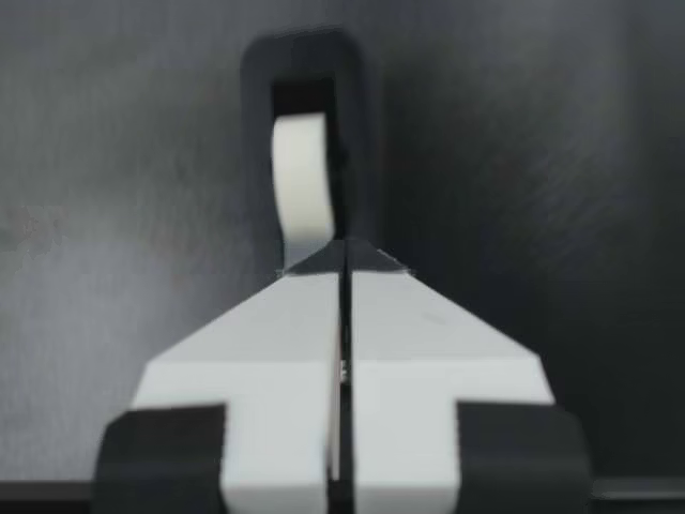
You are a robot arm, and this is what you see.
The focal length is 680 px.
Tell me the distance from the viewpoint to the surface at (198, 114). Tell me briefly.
In this image, the depth of the surface at (198, 114) is roughly 0.348 metres.
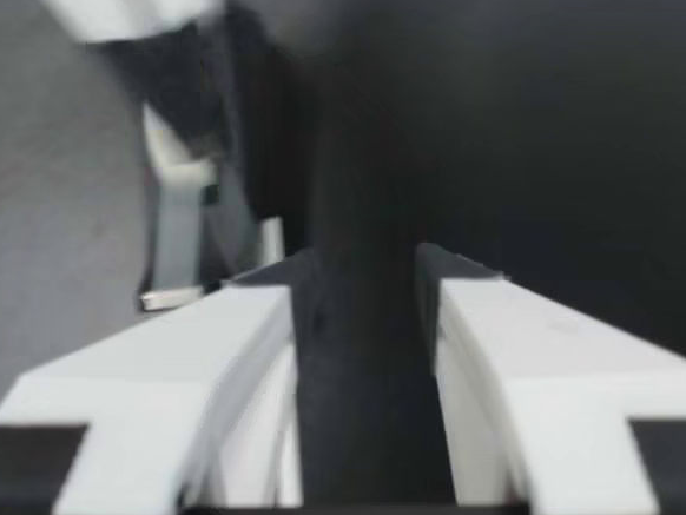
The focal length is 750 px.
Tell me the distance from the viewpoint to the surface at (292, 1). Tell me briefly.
In this image, the depth of the surface at (292, 1) is roughly 0.419 metres.
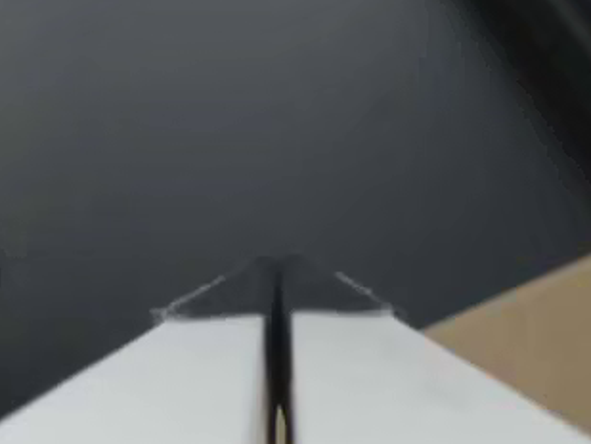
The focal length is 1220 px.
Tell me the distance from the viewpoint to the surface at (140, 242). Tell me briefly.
In this image, the depth of the surface at (140, 242) is roughly 0.360 metres.
